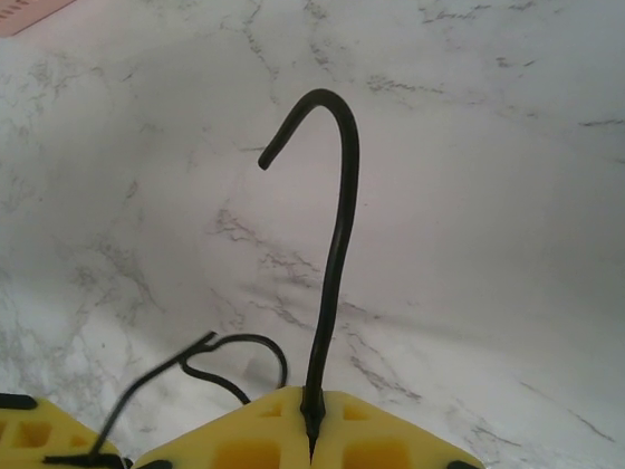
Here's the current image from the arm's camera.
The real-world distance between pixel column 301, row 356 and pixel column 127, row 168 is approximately 167 mm.
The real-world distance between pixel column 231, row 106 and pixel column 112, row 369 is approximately 180 mm.
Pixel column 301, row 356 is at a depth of 180 mm.
